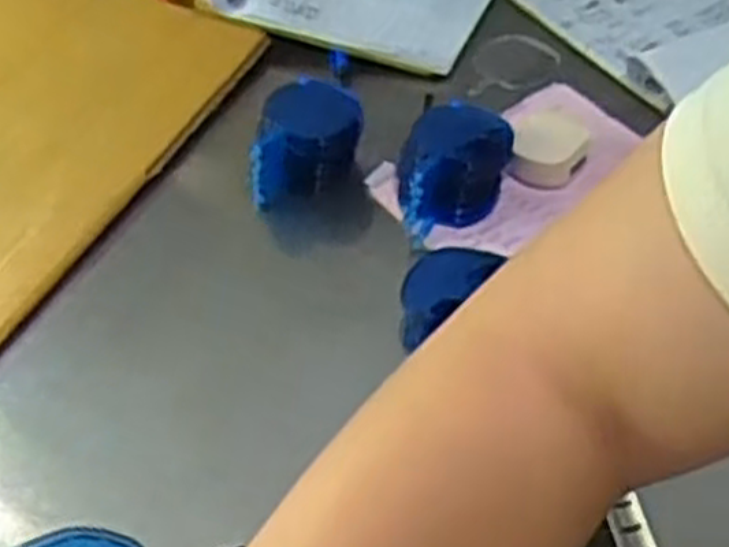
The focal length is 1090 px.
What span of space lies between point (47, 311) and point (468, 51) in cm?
38.0

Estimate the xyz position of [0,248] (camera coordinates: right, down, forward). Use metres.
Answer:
(-0.234, -0.018, 0.733)

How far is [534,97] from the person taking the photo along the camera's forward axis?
77.7 cm

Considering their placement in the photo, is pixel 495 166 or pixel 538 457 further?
pixel 495 166

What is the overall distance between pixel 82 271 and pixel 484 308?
0.441m

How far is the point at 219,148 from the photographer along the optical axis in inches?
32.28

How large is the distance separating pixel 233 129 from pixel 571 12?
28.9cm

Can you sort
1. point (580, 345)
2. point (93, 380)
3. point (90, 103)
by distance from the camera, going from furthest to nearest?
point (90, 103) > point (93, 380) > point (580, 345)

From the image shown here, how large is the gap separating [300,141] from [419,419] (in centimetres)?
41.9

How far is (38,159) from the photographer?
0.803m

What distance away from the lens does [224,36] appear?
0.887m

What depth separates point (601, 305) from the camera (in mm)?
314

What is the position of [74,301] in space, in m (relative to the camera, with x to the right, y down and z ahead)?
(-0.181, 0.016, 0.709)

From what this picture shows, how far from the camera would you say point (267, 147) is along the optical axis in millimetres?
734

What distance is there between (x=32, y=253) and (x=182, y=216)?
9.9cm

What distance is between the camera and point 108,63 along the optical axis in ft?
2.851

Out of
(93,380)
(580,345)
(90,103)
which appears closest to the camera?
(580,345)

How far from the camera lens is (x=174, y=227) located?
757mm

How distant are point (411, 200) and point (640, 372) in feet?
1.274

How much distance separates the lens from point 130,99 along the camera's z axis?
2.765 feet

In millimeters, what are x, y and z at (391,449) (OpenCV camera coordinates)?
(9, 52, 335)

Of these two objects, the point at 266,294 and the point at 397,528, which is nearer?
the point at 397,528
